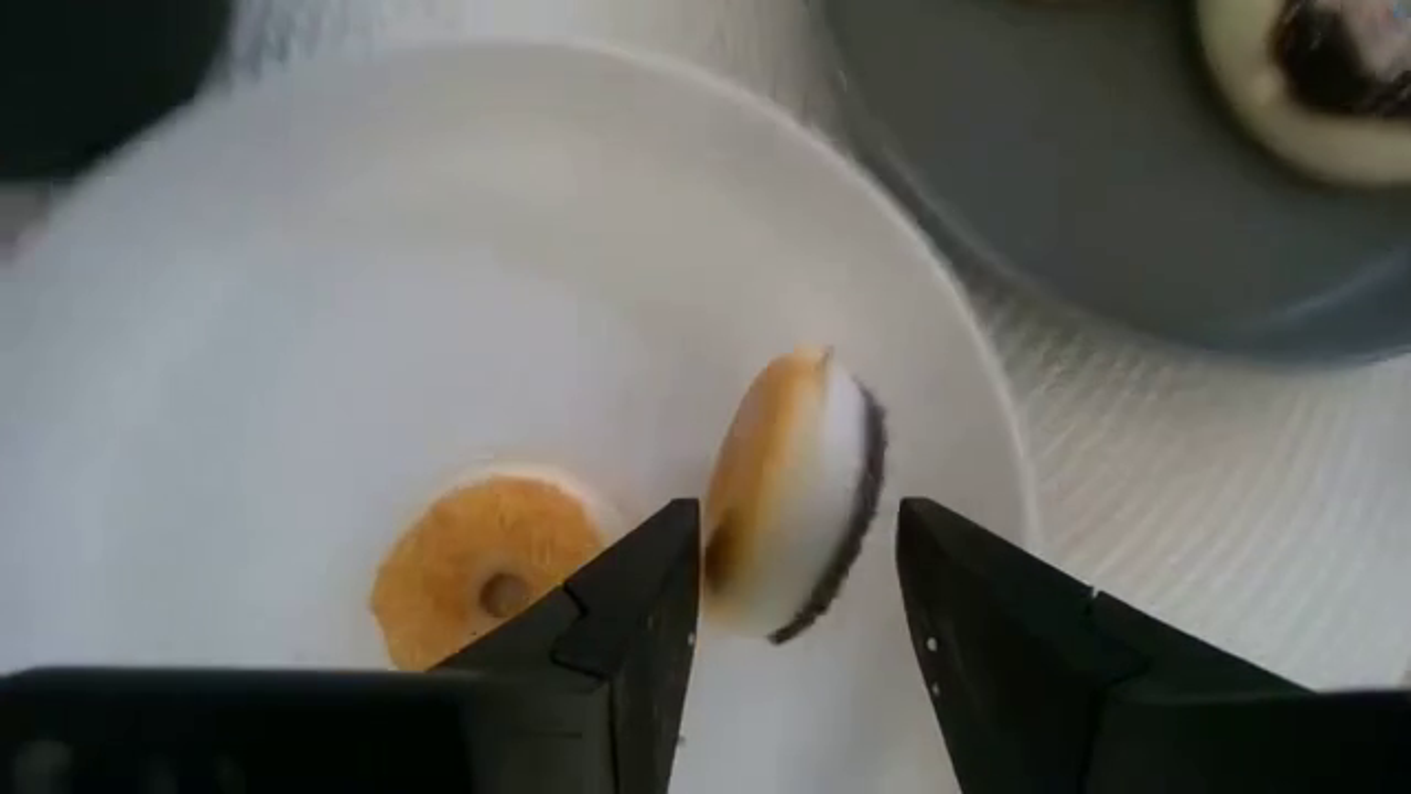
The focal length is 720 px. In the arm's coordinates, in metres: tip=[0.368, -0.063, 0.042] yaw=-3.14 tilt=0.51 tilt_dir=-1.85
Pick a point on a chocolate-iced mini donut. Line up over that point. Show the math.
Chocolate-iced mini donut: at (794, 512)
Where the gripper would land: (777, 530)
Gap right in the image ≈ 0.000 m
Gap up in the image ≈ 0.002 m
Image right, in the arm's axes = (cos(yaw), sin(yaw)) = (cos(-3.14), sin(-3.14)) = (-1.000, -0.002)
Image up, in the arm's axes = (-sin(yaw), cos(yaw)) = (0.002, -1.000)
Move = gap right · image right + gap up · image up = 0.000 · (-1.000, -0.002) + 0.002 · (0.002, -1.000) = (0.000, -0.002) m
Target = tip + move = (0.368, -0.063) + (0.000, -0.002) = (0.368, -0.065) m
Distance to move = √(0.000² + (-0.002)²) = 0.002 m
Lined up already (within 0.02 m)? 0.002 < 0.02, so yes
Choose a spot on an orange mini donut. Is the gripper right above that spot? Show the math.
Orange mini donut: at (488, 572)
Where the gripper would land: (777, 530)
Gap right in the image ≈ -0.046 m
Gap up in the image ≈ -0.009 m
Image right, in the arm's axes = (cos(yaw), sin(yaw)) = (cos(-3.14), sin(-3.14)) = (-1.000, -0.002)
Image up, in the arm's axes = (-sin(yaw), cos(yaw)) = (0.002, -1.000)
Move = gap right · image right + gap up · image up = -0.046 · (-1.000, -0.002) + (-0.009) · (0.002, -1.000) = (0.046, 0.009) m
Target = tip + move = (0.368, -0.063) + (0.046, 0.009) = (0.414, -0.054) m
Distance to move = √(0.046² + 0.009²) = 0.047 m
Lined up (within 0.02 m)? 0.047 ≥ 0.02, so no
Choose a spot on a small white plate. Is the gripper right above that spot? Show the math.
Small white plate: at (334, 331)
Where the gripper would land: (777, 530)
Gap right in the image ≈ -0.079 m
Gap up in the image ≈ 0.037 m
Image right, in the arm's axes = (cos(yaw), sin(yaw)) = (cos(-3.14), sin(-3.14)) = (-1.000, -0.002)
Image up, in the arm's axes = (-sin(yaw), cos(yaw)) = (0.002, -1.000)
Move = gap right · image right + gap up · image up = -0.079 · (-1.000, -0.002) + 0.037 · (0.002, -1.000) = (0.079, -0.037) m
Target = tip + move = (0.368, -0.063) + (0.079, -0.037) = (0.447, -0.100) m
Distance to move = √(0.079² + (-0.037)²) = 0.087 m
Lined up (within 0.02 m)? 0.087 ≥ 0.02, so no
